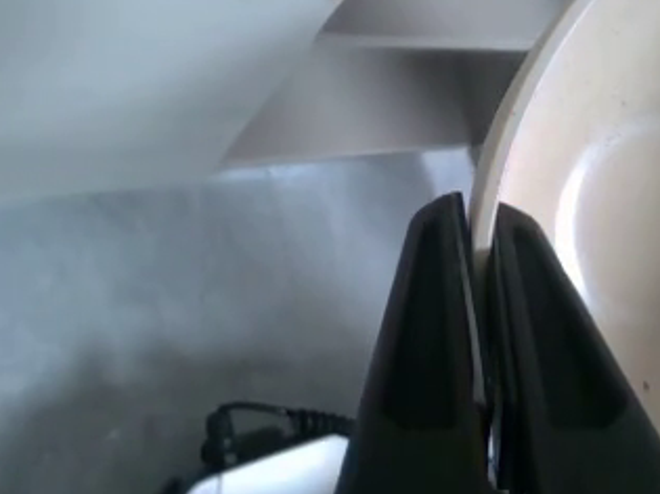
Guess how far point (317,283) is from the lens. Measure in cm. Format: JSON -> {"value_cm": 91.3}
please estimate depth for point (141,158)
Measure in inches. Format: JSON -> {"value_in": 25.7}
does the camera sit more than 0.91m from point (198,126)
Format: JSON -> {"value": false}
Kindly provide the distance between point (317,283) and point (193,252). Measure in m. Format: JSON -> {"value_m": 0.164}
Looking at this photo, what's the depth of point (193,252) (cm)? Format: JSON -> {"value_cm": 85.5}
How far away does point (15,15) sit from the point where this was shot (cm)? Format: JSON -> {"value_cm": 36.3}
